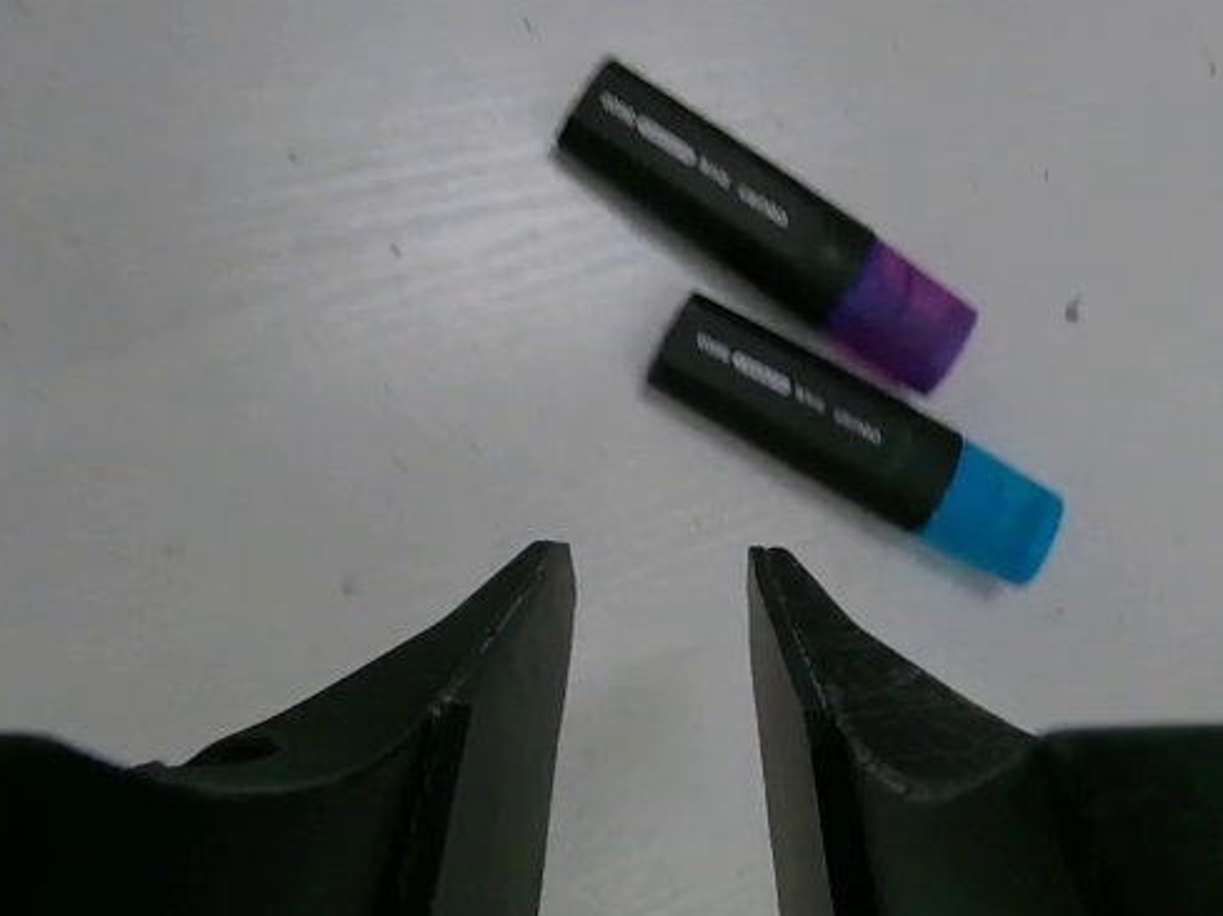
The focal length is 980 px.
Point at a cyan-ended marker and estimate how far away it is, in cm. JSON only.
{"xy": [851, 436], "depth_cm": 22.2}
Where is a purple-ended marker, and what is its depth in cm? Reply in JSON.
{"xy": [634, 136], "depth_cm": 21.3}
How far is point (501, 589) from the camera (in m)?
0.121
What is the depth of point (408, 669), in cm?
9.4
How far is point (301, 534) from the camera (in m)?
0.200
